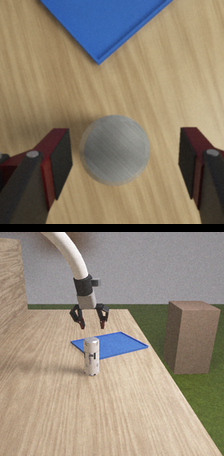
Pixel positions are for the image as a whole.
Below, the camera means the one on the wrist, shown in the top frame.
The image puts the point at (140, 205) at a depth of 304 millimetres.
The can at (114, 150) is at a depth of 173 millimetres.
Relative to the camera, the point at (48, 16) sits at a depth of 313 millimetres.
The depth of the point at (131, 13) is 311 millimetres.
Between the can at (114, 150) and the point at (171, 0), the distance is 236 millimetres.
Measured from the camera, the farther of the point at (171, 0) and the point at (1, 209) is the point at (171, 0).
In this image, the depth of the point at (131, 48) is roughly 312 millimetres.
